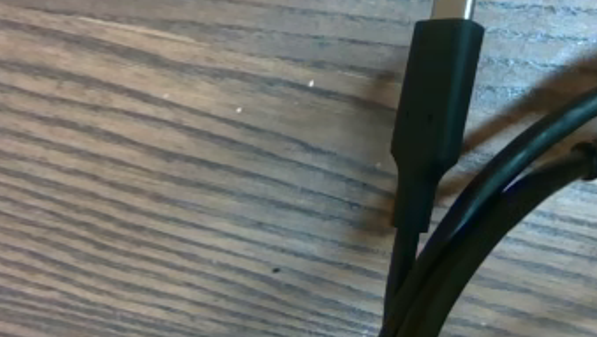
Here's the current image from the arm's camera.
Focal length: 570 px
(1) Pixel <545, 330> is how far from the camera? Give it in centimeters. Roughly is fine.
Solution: 14 centimeters
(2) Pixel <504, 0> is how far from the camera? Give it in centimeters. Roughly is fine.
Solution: 13 centimeters
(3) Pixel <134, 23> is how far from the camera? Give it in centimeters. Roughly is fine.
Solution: 15 centimeters
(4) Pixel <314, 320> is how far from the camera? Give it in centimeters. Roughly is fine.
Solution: 15 centimeters
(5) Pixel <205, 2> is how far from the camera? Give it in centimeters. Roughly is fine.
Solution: 15 centimeters
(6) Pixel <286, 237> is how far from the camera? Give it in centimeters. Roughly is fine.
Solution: 15 centimeters
